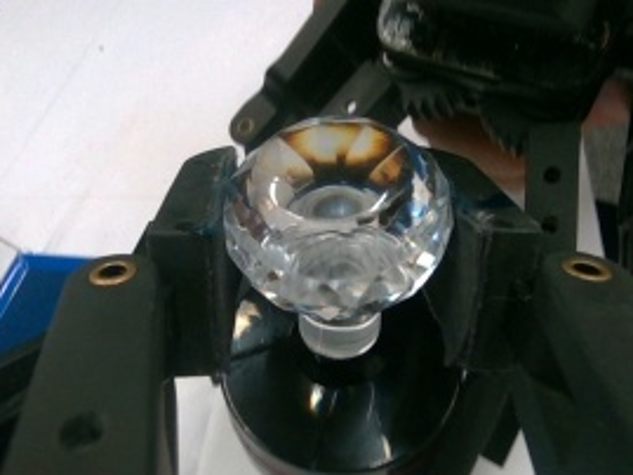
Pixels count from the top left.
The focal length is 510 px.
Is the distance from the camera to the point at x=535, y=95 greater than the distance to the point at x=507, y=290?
yes
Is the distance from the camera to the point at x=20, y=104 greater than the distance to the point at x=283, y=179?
yes
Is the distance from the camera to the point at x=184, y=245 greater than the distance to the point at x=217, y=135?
no
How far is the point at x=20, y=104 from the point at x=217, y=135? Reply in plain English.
About 17.9 centimetres, straight-line.
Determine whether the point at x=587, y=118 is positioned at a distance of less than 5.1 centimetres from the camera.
no
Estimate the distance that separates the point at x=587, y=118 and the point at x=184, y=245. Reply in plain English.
About 9.4 centimetres apart.
